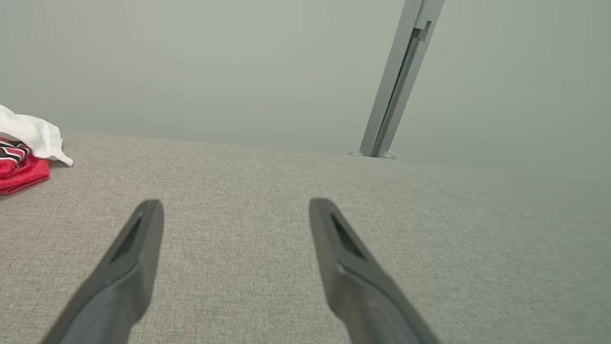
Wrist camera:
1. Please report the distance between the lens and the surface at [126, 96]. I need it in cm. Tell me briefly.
About 66.5 centimeters.
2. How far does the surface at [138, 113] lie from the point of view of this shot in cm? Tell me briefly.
Maybe 68.6 centimeters.
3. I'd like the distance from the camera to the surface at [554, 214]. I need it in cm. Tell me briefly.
The depth is 42.3 centimeters.
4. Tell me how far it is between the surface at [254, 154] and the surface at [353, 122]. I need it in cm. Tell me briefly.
It comes to 38.6 centimeters.
